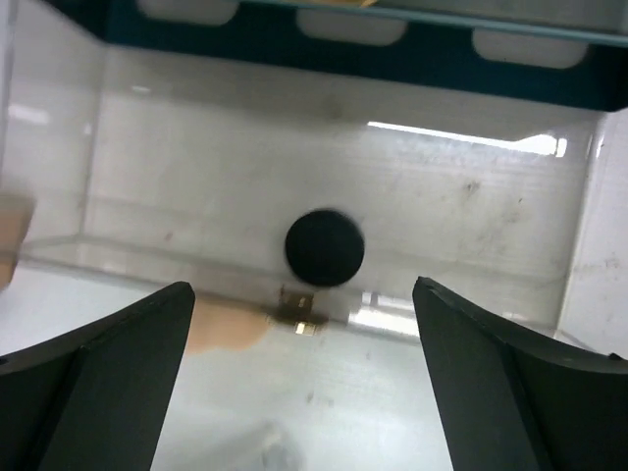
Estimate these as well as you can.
Quick one: depth of the black round jar seen at column 324, row 247?
(A) 0.215 metres (B) 0.406 metres
A
Quick one: depth of the peach sponge seen at column 221, row 324?
(A) 0.146 metres (B) 0.259 metres
B
Quick one: depth of the small gold handle seen at column 299, row 312?
(A) 0.384 metres (B) 0.119 metres (C) 0.688 metres (D) 0.214 metres
D
Quick one: depth of the surface at column 274, row 447?
(A) 0.558 metres (B) 1.202 metres (C) 0.120 metres (D) 0.259 metres
D
Quick one: depth of the surface at column 514, row 198?
(A) 0.237 metres (B) 0.137 metres
A
Quick one: depth of the surface at column 93, row 358?
(A) 0.148 metres (B) 0.084 metres
B
Let me check the distance from the peach sponge seen at column 221, row 324 to the small gold handle seen at column 299, row 312.
(A) 0.024 metres (B) 0.073 metres (C) 0.042 metres
B
